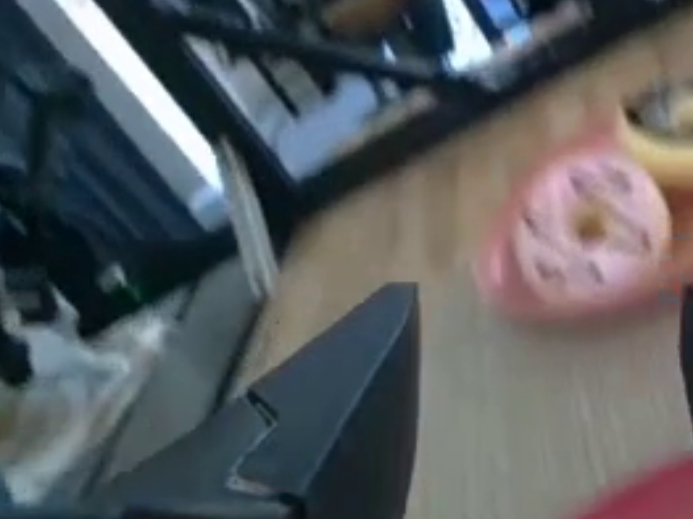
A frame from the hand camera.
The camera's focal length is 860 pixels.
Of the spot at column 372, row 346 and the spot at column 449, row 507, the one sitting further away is the spot at column 449, row 507.
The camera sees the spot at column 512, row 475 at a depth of 15.5 inches.
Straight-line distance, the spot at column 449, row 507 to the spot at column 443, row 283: 7.8 inches.
